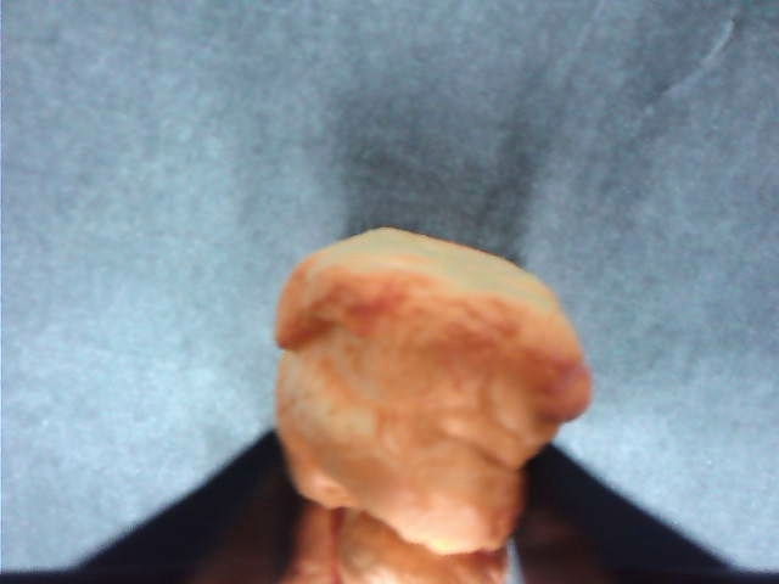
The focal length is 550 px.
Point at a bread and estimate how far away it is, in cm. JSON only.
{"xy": [427, 402], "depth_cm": 7.7}
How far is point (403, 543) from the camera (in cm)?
8.3
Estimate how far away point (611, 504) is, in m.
0.080
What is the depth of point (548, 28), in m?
0.102
